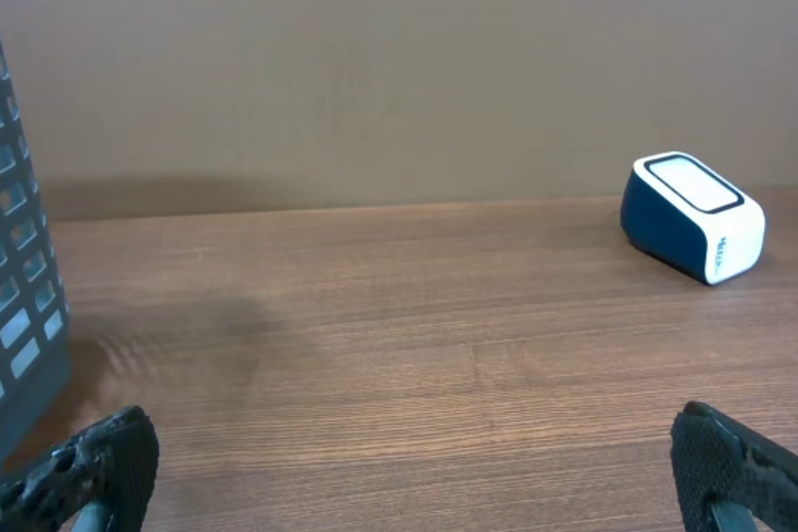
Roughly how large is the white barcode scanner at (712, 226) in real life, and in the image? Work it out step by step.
Real span ≈ 13.9 cm
Opposite edges: (627, 183), (761, 252)
Span in the image = √((761 - 627)² + (252 - 183)²) = 151 px
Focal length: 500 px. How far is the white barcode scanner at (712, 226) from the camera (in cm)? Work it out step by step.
Distance = focal length · real span / span in the image = 500 · 13.9 / 151 = 46.0 cm
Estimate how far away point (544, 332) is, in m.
0.407
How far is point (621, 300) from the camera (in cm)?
44.5
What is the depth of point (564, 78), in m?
0.585
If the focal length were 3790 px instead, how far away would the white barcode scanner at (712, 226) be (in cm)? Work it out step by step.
Distance = focal length · real span / span in the image = 3790 · 13.9 / 151 = 348.9 cm
